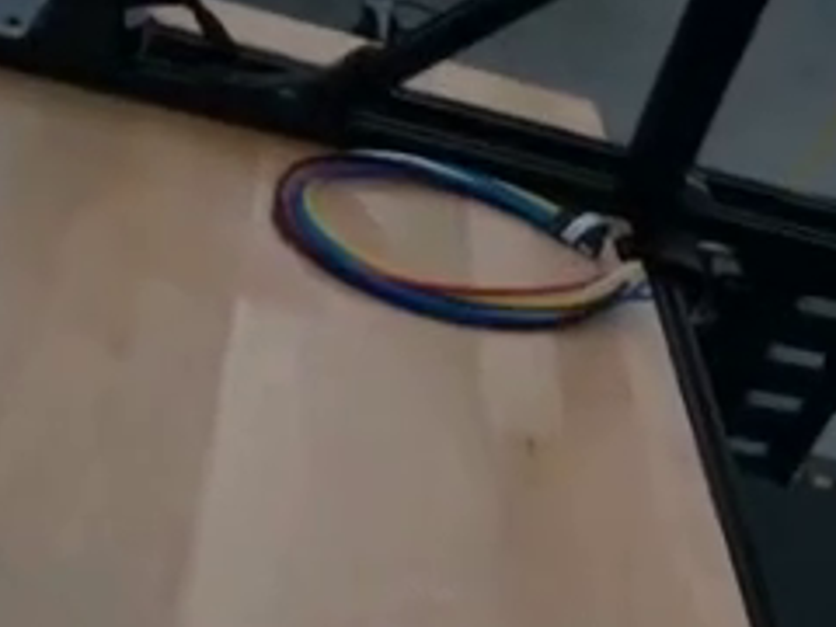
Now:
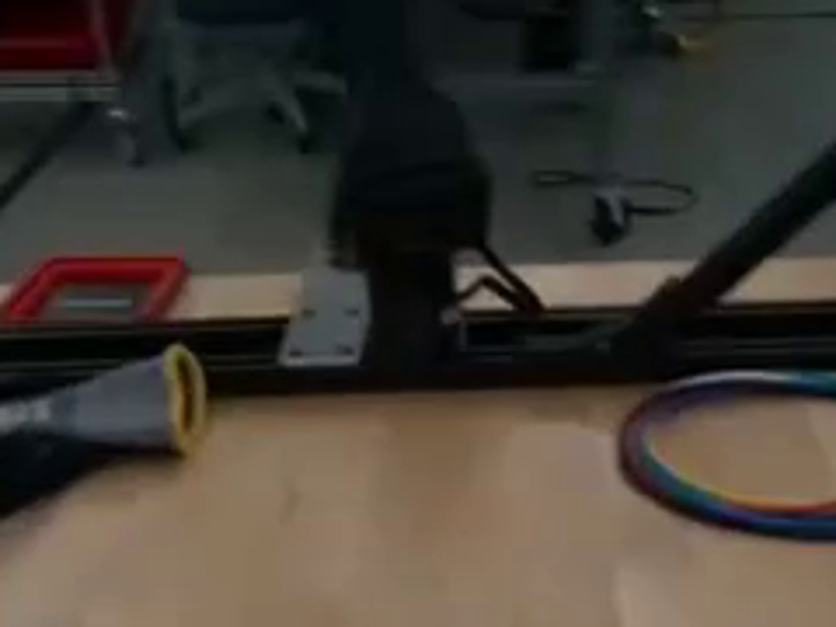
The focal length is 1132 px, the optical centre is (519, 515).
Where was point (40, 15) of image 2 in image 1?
out of view
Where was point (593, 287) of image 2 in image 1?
[289, 39]
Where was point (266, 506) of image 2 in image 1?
out of view
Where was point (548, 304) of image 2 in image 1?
[236, 39]
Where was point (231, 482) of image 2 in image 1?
out of view
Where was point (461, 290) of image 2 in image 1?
out of view
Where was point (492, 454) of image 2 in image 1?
[146, 166]
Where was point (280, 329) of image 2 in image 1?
out of view
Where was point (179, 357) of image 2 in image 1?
out of view
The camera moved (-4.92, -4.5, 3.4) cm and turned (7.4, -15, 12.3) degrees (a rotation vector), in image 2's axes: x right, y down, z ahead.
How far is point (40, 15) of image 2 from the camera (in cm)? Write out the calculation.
Same point in image 1: out of view, so can't triangulate
Depth ≈ 324.6 cm
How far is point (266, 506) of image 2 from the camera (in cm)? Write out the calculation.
Same point in image 1: out of view, so can't triangulate
Depth ≈ 61.4 cm
